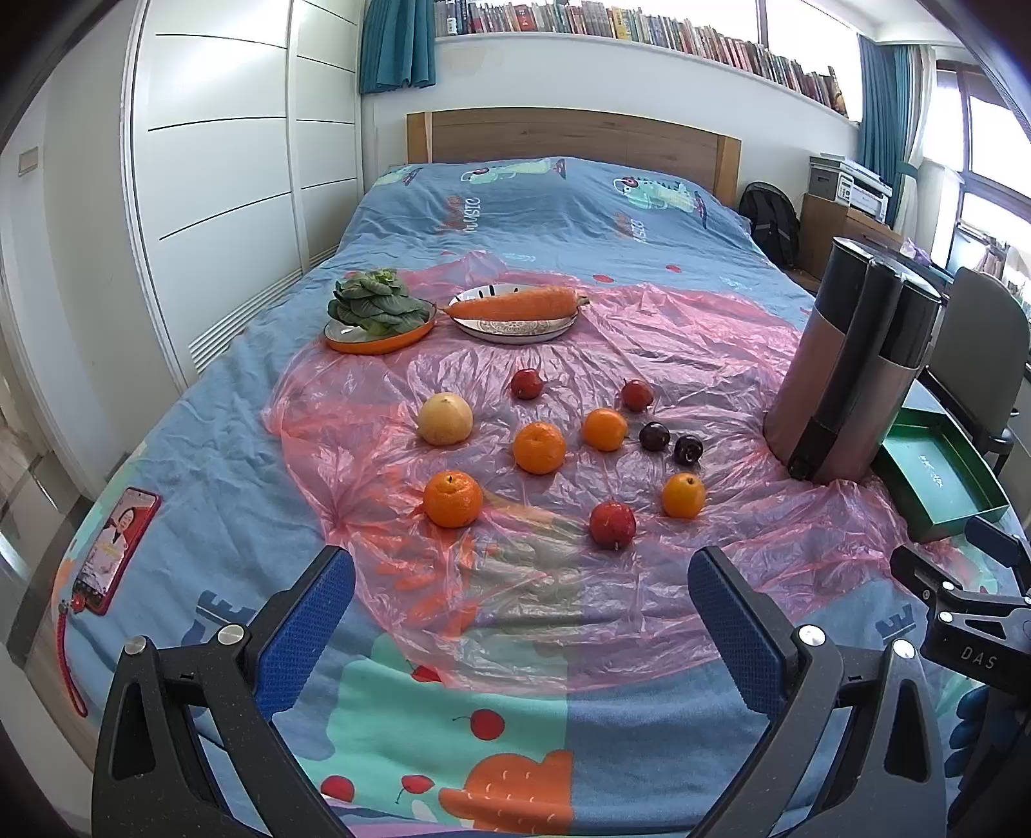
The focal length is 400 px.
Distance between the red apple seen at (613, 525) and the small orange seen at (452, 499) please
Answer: Approximately 11.8 centimetres
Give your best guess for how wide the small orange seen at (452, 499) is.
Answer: Approximately 4.4 centimetres
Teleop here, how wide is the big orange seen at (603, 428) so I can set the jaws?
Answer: Approximately 4.0 centimetres
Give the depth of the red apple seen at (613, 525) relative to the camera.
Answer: Approximately 27.2 centimetres
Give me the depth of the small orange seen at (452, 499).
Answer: Approximately 28.4 centimetres
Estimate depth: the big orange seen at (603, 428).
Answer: Approximately 35.2 centimetres
